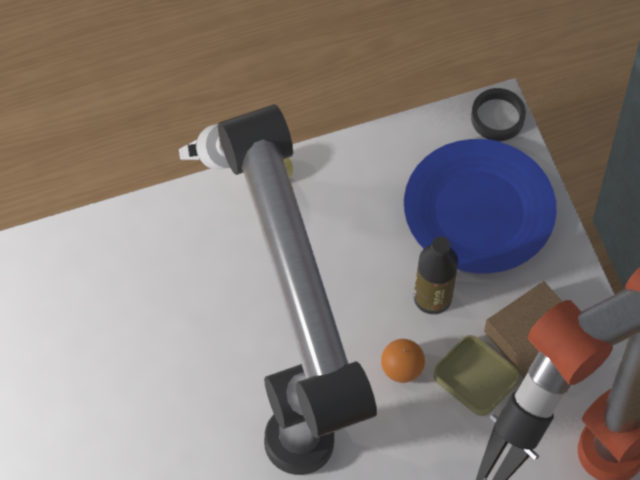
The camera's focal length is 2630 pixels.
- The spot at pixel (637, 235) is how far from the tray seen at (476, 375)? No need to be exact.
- 0.8 m.
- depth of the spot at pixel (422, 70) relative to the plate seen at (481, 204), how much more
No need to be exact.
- 0.9 m.
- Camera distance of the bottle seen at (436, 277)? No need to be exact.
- 4.3 m.
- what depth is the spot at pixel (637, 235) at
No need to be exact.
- 5.1 m.
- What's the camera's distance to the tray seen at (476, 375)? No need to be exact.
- 4.4 m.
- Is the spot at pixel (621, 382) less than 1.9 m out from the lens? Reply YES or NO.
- NO.
